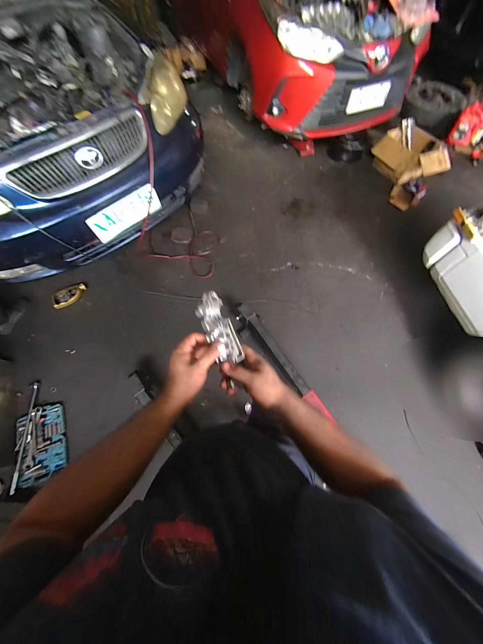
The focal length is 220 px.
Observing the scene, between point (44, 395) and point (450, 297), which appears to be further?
point (44, 395)

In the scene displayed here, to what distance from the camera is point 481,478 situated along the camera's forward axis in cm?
130.1

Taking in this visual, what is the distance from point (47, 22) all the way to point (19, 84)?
37.6 cm

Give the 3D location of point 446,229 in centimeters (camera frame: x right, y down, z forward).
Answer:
(114.3, -51.7, 121.0)

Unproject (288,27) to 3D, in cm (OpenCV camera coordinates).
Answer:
(37.4, -236.9, 174.4)

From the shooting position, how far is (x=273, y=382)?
1.229 ft

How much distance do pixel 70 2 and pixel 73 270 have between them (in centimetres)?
157.2

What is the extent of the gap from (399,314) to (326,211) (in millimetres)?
1384

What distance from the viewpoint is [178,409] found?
343 millimetres

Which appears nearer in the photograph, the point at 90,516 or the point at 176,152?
the point at 90,516

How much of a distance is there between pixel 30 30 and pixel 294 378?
8.289 ft

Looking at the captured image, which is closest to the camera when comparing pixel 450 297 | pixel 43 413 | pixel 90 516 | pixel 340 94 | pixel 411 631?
pixel 411 631

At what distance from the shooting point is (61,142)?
3.242 feet

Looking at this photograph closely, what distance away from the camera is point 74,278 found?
70.39 inches

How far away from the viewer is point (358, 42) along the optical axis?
5.702 feet

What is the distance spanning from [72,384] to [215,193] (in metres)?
2.391

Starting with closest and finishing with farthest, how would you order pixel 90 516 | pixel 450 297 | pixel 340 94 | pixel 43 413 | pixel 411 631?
pixel 411 631, pixel 90 516, pixel 450 297, pixel 43 413, pixel 340 94

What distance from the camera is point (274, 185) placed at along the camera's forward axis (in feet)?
7.504

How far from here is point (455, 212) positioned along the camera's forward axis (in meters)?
1.083

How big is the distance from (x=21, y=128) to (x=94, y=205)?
0.880m

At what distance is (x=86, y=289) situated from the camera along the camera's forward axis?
1.822m

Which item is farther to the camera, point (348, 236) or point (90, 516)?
point (348, 236)

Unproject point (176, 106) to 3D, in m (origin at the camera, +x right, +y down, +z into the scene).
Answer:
(-0.383, -1.265, 1.276)
